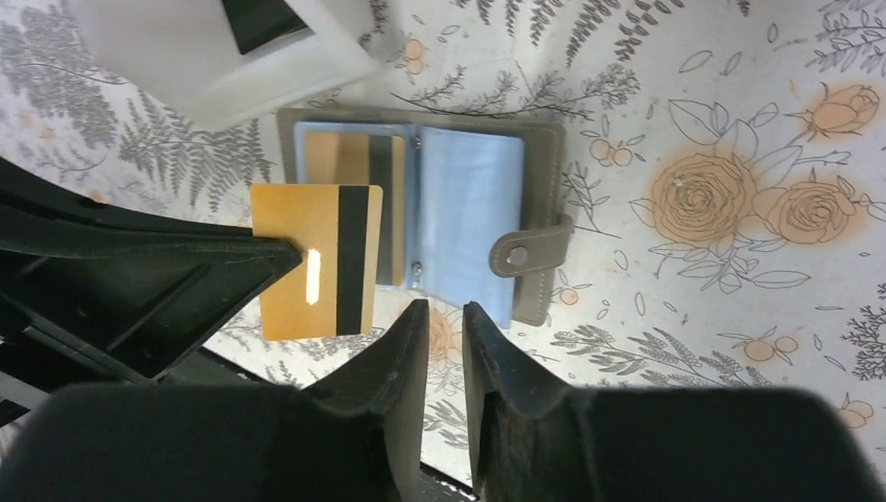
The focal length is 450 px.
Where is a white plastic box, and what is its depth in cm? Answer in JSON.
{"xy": [161, 41], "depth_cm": 22.8}
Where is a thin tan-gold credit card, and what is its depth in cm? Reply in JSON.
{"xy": [324, 217], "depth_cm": 19.6}
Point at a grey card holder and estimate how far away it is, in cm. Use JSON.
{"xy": [527, 253], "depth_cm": 19.8}
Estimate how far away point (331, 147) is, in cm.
23.7
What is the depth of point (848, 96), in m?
0.17
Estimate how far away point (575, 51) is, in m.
0.20
